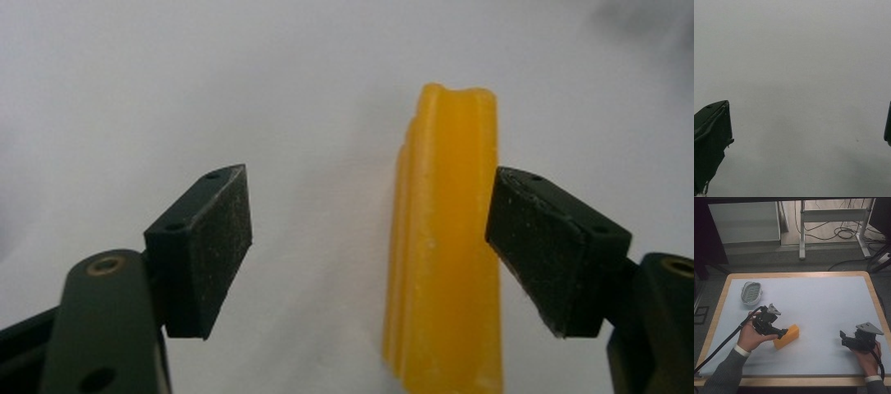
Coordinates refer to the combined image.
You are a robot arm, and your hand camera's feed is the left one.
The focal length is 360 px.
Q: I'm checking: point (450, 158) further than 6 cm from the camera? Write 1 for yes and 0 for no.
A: 1
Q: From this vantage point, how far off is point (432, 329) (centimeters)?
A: Approximately 10.6 cm.
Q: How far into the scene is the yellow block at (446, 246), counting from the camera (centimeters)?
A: Approximately 11.4 cm.
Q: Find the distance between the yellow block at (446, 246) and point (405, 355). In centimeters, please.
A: Approximately 3.6 cm.
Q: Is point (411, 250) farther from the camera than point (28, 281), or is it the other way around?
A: Point (28, 281).
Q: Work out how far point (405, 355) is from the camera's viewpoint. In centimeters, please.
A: Approximately 10.8 cm.
